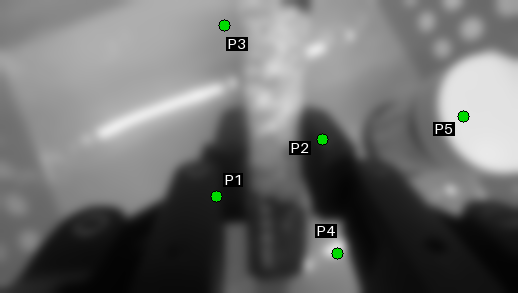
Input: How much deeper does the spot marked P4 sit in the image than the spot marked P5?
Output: Around 5 centimeters
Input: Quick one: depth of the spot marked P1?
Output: Around 7 centimeters
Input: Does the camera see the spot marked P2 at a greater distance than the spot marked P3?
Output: No
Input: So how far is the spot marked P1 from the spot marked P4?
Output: Around 9 centimeters
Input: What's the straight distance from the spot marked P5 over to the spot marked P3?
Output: Around 11 centimeters
